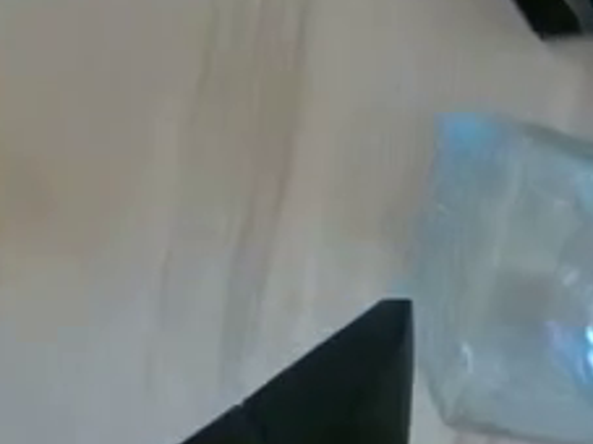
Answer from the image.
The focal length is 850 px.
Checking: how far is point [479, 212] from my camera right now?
17.8 cm, roughly.
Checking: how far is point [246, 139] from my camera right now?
19.8 cm, roughly.
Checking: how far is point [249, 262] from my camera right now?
20.2 cm, roughly.
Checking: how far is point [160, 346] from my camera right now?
20.5 cm, roughly.
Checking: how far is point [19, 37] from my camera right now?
19.4 cm, roughly.
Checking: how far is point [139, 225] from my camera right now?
20.1 cm, roughly.
